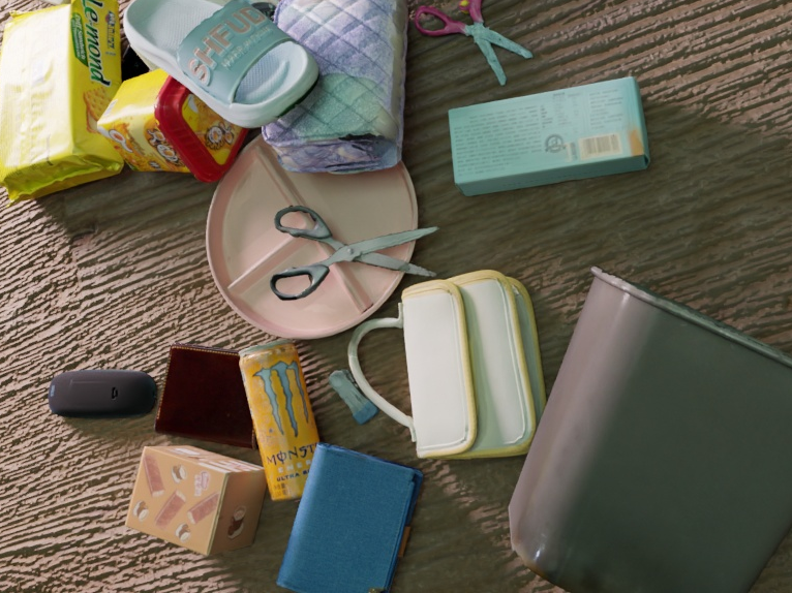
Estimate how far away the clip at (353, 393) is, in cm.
91.1
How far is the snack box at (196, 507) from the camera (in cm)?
90.9
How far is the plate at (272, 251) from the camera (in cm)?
95.9
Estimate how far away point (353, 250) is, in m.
0.912
